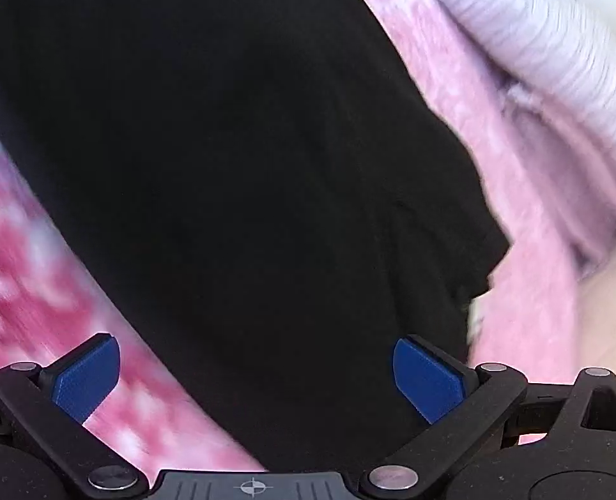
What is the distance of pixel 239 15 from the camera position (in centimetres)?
27.6

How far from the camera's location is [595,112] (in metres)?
0.678

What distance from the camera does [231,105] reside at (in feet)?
0.832

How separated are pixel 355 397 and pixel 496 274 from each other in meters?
0.303

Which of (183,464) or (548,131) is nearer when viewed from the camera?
(183,464)

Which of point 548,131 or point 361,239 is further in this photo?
point 548,131

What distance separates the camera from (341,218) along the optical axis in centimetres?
30.4

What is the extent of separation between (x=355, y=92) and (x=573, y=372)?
2.215 ft

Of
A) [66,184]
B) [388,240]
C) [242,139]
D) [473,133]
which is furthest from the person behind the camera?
[473,133]

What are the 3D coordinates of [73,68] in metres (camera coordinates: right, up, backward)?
(-0.105, 0.083, -0.186)

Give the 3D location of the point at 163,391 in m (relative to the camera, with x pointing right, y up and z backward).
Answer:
(-0.064, -0.065, -0.203)

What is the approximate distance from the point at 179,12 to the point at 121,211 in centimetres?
12.9

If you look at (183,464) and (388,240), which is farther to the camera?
(388,240)

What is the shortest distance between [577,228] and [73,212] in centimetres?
90.6

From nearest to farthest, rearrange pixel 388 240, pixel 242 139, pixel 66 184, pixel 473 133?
pixel 66 184
pixel 242 139
pixel 388 240
pixel 473 133

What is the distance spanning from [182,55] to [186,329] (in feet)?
0.473

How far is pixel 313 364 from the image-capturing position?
0.261 metres

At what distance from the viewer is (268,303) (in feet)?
0.804

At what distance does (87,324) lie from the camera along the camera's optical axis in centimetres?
18.5

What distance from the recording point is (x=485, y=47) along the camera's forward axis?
2.417 ft

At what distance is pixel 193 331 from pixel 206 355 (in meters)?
0.014

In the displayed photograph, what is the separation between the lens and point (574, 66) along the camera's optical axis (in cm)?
66.0

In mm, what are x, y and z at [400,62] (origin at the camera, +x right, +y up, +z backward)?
(98, 187, -452)
